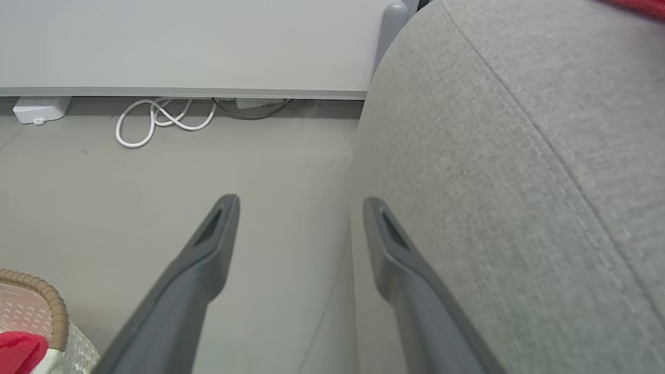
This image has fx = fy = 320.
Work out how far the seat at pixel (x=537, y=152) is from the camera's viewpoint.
The camera is 5.0 inches from the seat at pixel (x=537, y=152).
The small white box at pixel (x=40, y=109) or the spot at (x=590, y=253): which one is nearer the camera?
Pretty sure it's the spot at (x=590, y=253).
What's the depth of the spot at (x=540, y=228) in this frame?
I'd estimate 4.4 inches.
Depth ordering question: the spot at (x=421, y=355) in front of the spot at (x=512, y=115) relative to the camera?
Yes
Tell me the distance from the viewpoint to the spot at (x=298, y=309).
It's 16.3 inches away.
